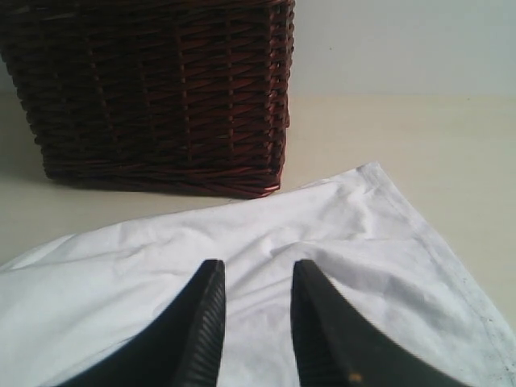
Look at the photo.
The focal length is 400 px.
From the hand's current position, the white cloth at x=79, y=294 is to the left.
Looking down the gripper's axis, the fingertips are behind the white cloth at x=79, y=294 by 6.7 inches.
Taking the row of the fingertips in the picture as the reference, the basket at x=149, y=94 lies above it.
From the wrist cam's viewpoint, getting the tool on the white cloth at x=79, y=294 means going down.
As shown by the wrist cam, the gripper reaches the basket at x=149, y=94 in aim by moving up.
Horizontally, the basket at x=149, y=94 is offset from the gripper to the left.
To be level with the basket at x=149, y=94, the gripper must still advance 11.4 inches.
